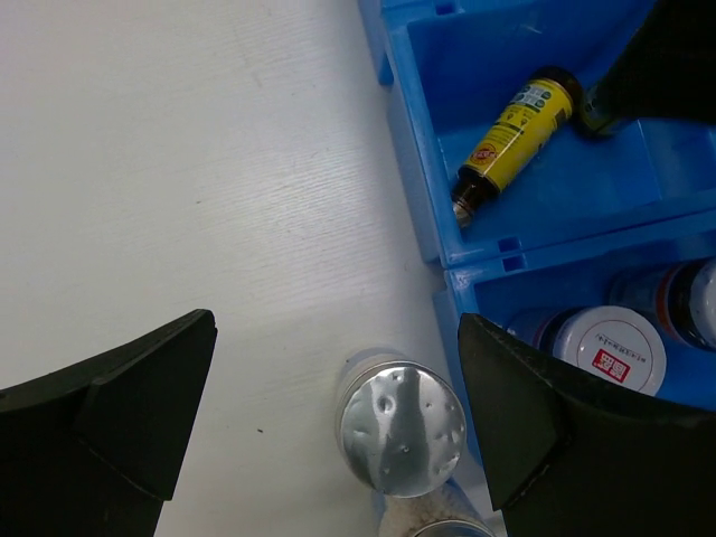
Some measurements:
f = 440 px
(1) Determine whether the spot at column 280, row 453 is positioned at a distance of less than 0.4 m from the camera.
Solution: Yes
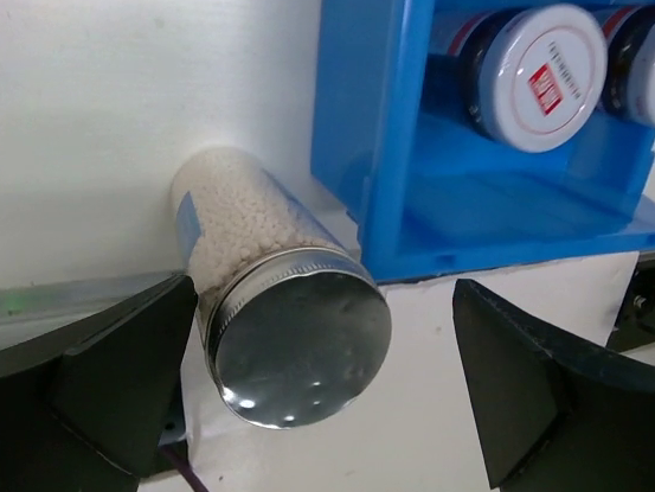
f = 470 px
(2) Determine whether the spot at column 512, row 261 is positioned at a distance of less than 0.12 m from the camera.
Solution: No
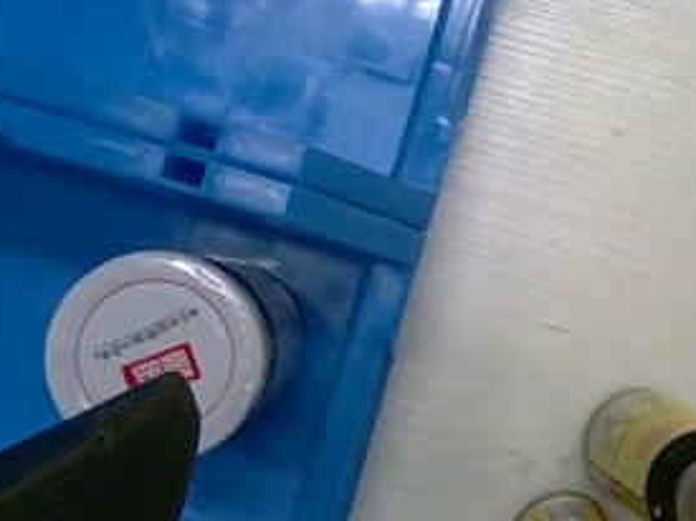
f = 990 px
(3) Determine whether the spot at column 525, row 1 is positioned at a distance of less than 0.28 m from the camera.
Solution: No
